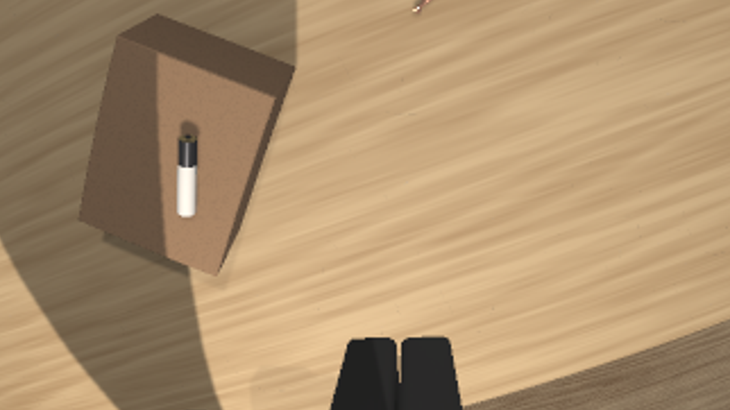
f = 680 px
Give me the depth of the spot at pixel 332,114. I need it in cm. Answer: Approximately 40.1 cm.
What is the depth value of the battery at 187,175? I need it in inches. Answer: The battery at 187,175 sits about 13.7 in away.
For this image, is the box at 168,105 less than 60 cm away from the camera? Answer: yes
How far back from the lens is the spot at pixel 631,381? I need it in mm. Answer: I'd say 1363 mm.
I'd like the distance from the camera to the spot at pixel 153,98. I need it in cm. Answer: About 34.2 cm.
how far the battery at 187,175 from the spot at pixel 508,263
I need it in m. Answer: Around 0.216 m, point to point.
